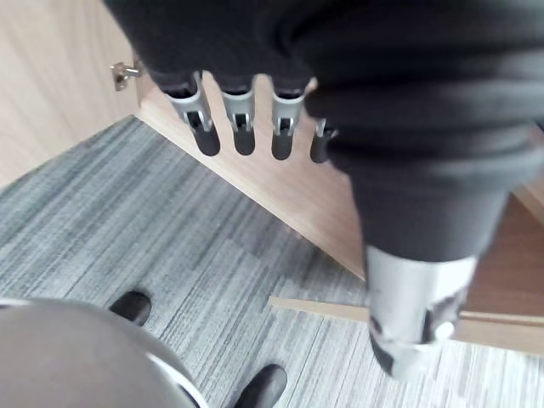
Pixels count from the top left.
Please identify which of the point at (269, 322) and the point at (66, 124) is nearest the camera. The point at (66, 124)
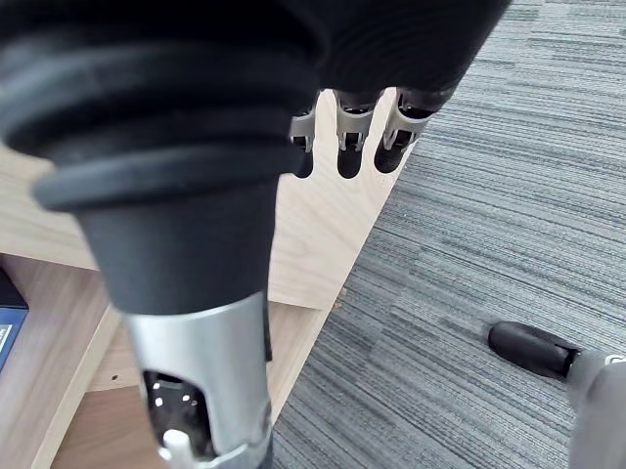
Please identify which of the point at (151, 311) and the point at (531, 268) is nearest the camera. The point at (151, 311)
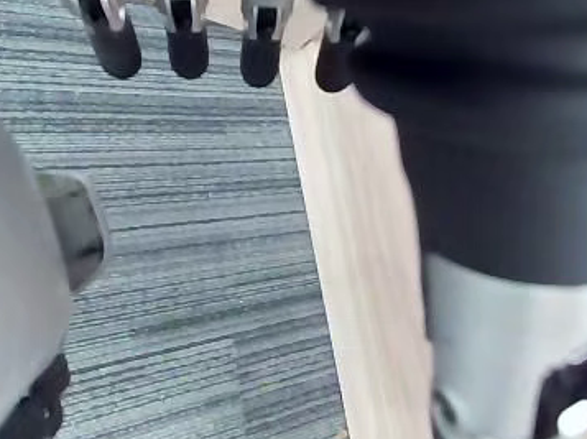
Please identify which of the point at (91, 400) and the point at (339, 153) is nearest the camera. The point at (91, 400)
